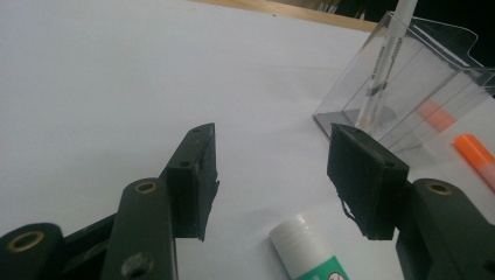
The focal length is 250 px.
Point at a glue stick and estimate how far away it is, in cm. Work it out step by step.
Pixel: (301, 244)
Edges: (286, 267), (328, 243)
Apparent size = sqrt((328 - 286)^2 + (267 - 243)^2) = 48 px
Real size: about 2.4 cm
Depth = focal length * real size / apparent size = 250 * 2.4 / 48 = 12.5 cm
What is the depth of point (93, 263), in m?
0.061
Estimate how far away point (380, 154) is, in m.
0.077
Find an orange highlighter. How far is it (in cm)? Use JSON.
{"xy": [469, 147], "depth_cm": 27.9}
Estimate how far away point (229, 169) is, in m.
0.169
